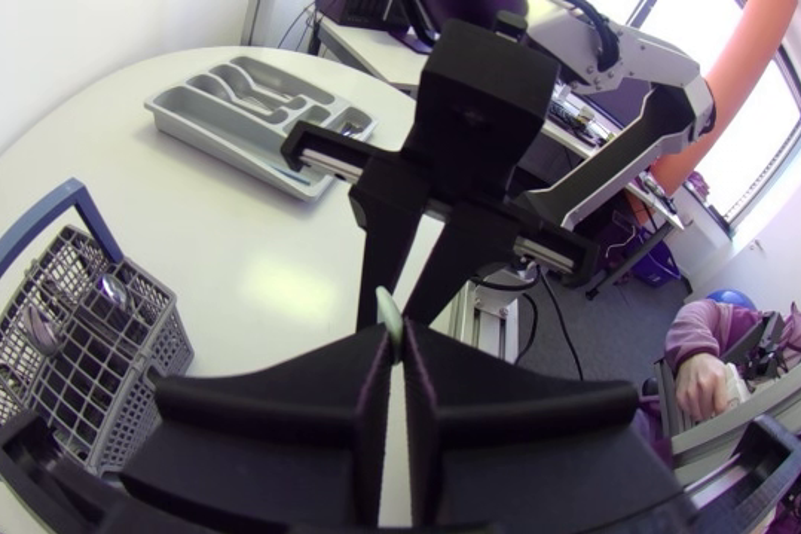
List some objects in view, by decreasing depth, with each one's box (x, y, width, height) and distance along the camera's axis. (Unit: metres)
computer keyboard: [548, 101, 36, 30], 1.379 m
gray cutlery tray: [146, 57, 230, 144], 0.478 m
metal spoon: [98, 274, 36, 38], 0.188 m

